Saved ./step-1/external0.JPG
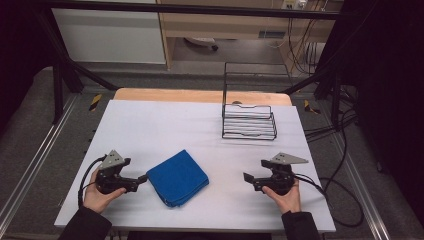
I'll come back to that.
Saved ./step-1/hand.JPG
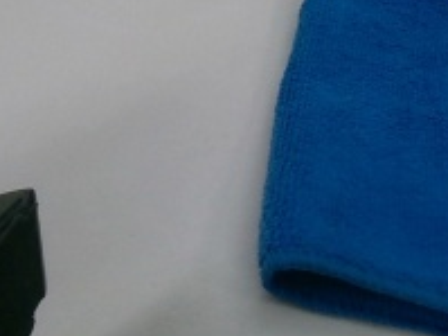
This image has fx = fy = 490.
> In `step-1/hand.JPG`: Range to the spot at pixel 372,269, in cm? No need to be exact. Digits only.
14
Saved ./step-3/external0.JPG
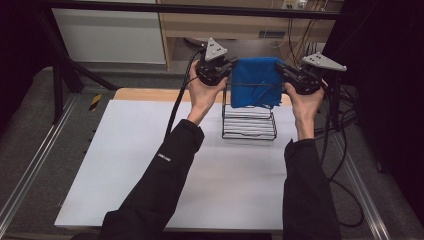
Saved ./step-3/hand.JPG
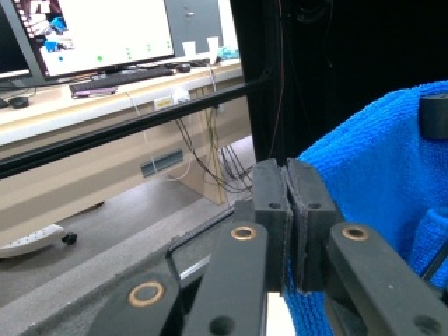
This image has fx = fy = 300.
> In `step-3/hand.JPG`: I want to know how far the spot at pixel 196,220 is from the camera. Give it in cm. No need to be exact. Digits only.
165
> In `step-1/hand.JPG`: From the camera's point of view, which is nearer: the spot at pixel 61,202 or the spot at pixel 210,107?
spot at pixel 61,202
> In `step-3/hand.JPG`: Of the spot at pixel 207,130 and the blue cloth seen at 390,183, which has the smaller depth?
blue cloth seen at 390,183
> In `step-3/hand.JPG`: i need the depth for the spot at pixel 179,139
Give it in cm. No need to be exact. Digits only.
145
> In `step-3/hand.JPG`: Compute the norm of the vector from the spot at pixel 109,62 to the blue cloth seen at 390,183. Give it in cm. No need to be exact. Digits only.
157
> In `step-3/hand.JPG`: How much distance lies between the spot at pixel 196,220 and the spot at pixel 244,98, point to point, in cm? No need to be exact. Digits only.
70
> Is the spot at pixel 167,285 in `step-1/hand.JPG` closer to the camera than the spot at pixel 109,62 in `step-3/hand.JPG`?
yes
